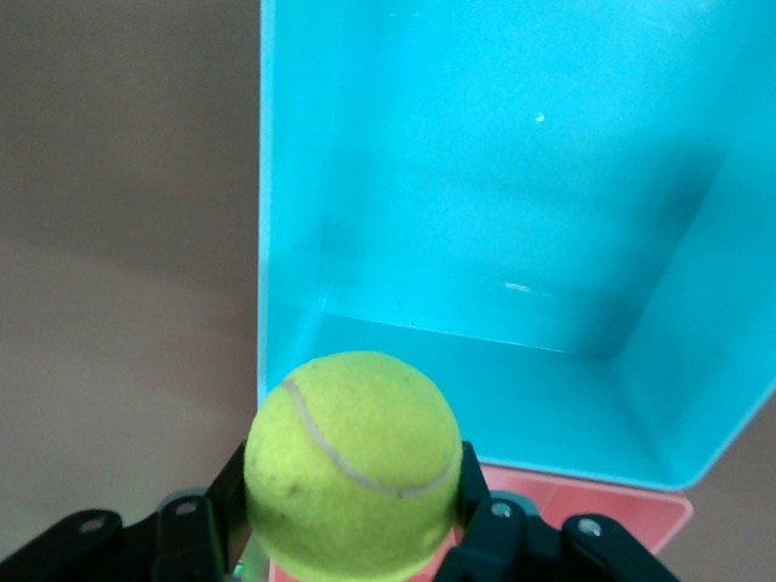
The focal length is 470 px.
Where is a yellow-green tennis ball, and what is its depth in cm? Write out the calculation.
Location: (354, 466)
Endpoints: (244, 466), (460, 466)
Apparent size = 460 - 244 = 216 px
Real size ~ 5.9 cm
Depth = focal length * real size / apparent size = 470 * 5.9 / 216 = 12.8 cm
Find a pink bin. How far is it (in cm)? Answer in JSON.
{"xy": [582, 500], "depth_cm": 36.4}
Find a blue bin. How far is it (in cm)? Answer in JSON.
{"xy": [485, 218], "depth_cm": 29.7}
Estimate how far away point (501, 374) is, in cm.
31.7
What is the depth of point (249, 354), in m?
0.36
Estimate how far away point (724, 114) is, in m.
0.26
